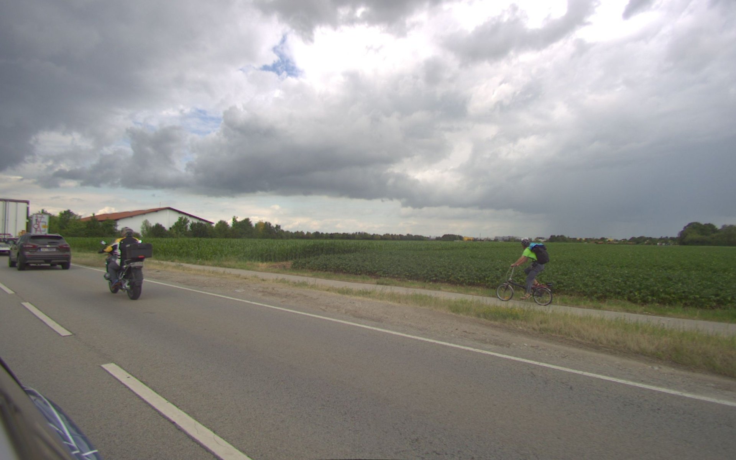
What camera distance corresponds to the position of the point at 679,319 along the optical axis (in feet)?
28.0

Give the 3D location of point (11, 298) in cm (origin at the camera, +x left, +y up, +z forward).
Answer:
(833, -160, 908)

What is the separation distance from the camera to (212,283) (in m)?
12.6

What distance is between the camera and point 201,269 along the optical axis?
16602 millimetres

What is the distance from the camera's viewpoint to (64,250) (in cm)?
1628

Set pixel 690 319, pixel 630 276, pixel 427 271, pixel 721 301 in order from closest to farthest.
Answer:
pixel 690 319, pixel 721 301, pixel 630 276, pixel 427 271

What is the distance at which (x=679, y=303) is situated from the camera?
32.8 ft

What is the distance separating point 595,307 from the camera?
33.0ft

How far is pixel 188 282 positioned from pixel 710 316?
48.5 ft

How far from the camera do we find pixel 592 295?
1136 centimetres

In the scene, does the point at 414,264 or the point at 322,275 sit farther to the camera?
the point at 322,275

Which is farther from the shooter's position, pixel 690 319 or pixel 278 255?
pixel 278 255

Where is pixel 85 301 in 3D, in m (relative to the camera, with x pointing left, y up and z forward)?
(6.32, -1.63, 8.74)

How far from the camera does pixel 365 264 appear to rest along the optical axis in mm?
17136

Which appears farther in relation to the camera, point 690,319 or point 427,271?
point 427,271

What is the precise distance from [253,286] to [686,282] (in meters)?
12.6

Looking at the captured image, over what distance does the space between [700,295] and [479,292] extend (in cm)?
552

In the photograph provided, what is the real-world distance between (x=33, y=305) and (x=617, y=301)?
14.0 meters

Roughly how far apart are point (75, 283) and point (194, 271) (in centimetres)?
494

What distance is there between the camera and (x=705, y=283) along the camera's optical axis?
409 inches

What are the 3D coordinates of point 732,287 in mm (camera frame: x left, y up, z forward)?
(-9641, -1494, 9958)

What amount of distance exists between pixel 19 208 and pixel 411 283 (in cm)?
2942

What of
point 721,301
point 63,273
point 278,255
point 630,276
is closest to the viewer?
point 721,301
